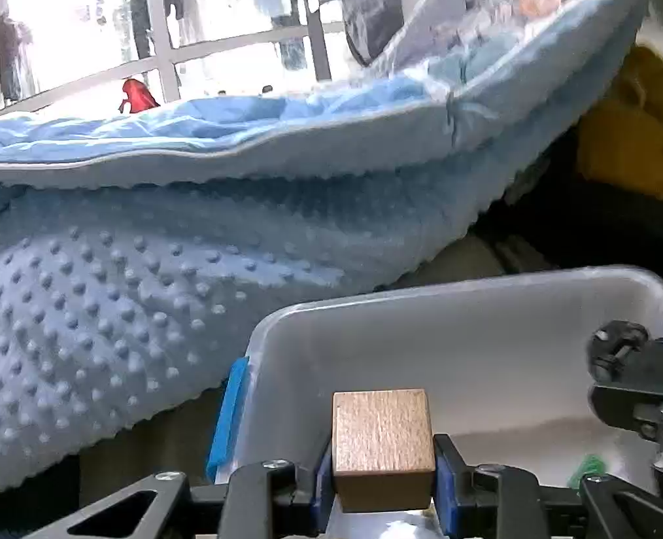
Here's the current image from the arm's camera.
Which of these two is further from the camera: the bumpy light blue blanket located at (122, 275), the point at (218, 6)?
Answer: point at (218, 6)
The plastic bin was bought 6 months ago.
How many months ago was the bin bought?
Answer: The bin was bought 6 months ago.
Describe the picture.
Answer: A black gripper holds a wooden block over a pale plastic bin, with a bumpy light blue blanket behind it and a window in the background.
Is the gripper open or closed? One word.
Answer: Closed
Which object, the blue clip located at (227, 422) or the pale plastic bin located at (469, 328), has more distance to the camera?
Answer: pale plastic bin
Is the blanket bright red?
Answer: No, the blanket is light blue.
Range to the small wooden block located at (382, 449) in millimetres?
Answer: 127
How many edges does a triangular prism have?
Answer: A triangular prism has nine edges.
What's the spatial distance between the blue clip located at (227, 422) and the pale plastic bin located at (469, 328) in millimetres?
Answer: 172
